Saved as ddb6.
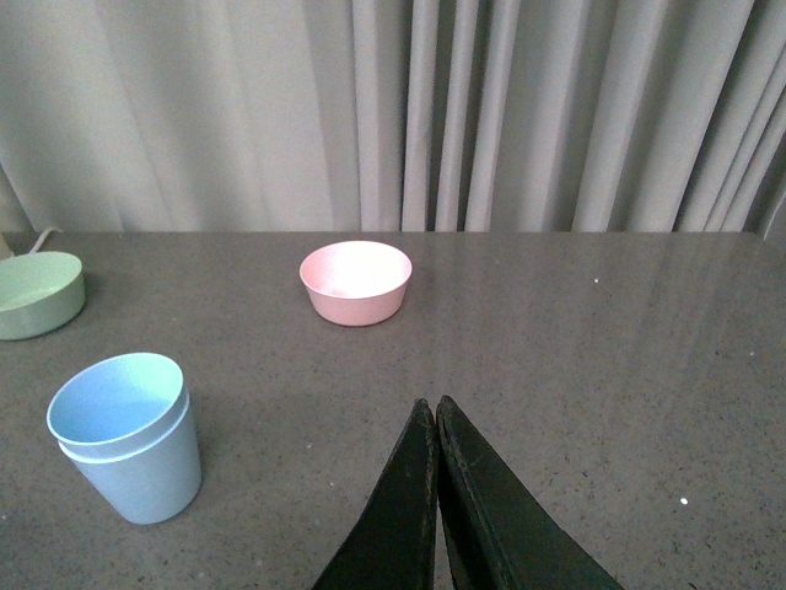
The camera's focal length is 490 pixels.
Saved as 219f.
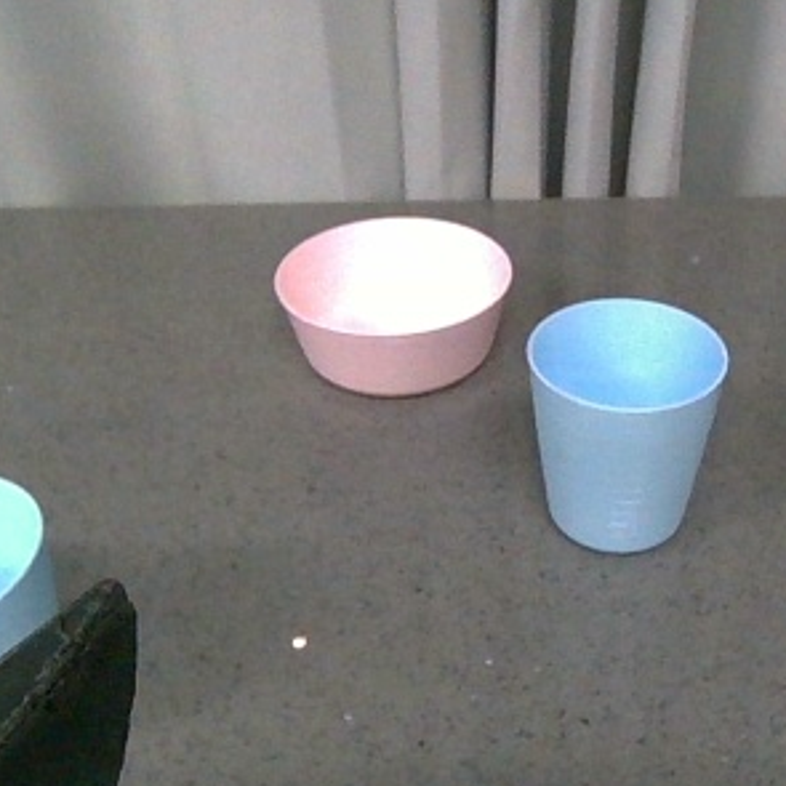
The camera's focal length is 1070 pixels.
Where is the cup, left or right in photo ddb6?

left

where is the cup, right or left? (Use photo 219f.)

right

